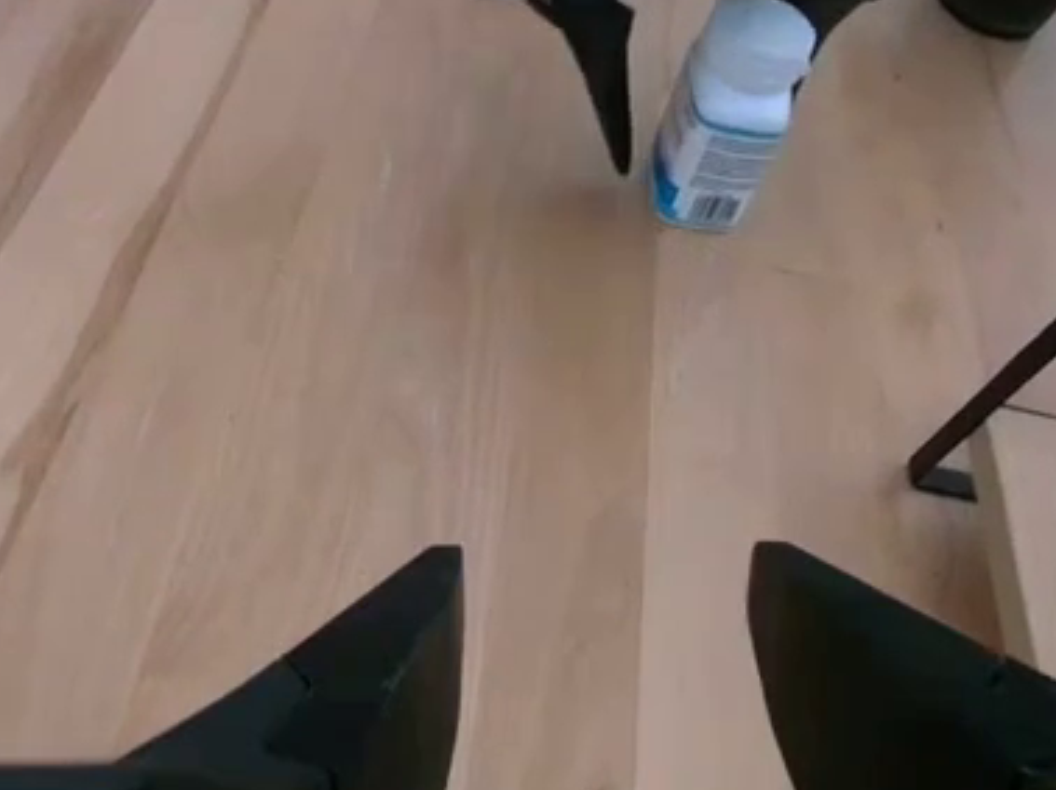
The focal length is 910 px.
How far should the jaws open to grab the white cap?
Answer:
About 3.9 centimeters
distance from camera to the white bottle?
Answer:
About 34.0 centimeters
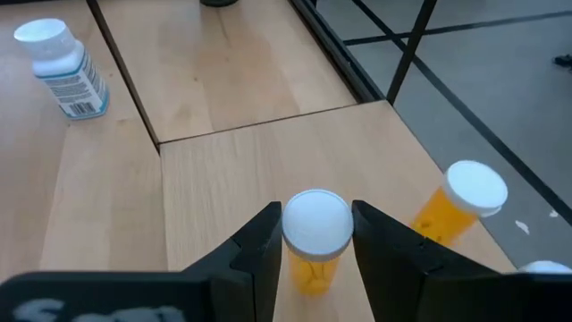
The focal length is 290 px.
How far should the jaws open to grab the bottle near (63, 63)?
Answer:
About 4.5 centimeters
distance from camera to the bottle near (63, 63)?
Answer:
About 25.3 centimeters
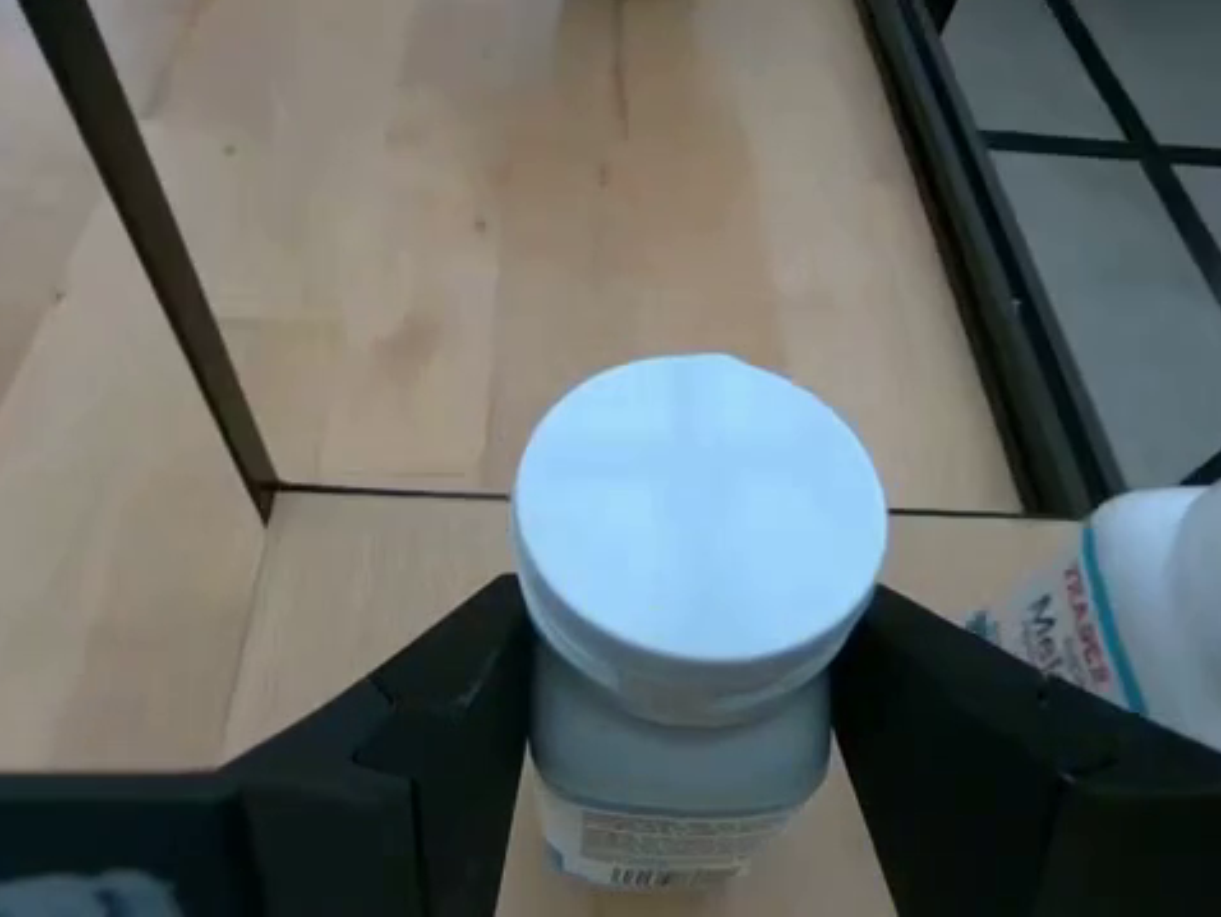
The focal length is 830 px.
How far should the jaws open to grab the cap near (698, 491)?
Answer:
About 3.7 centimeters
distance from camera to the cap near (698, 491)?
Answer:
About 8.3 centimeters
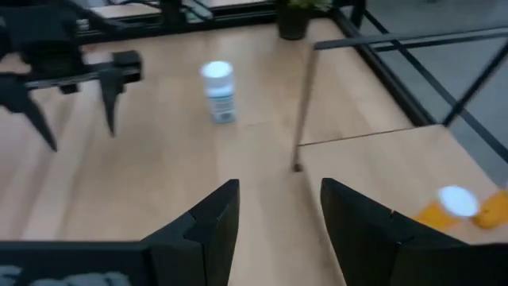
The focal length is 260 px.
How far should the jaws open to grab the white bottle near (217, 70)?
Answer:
About 4.0 centimeters
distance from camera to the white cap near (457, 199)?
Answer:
About 19.8 centimeters
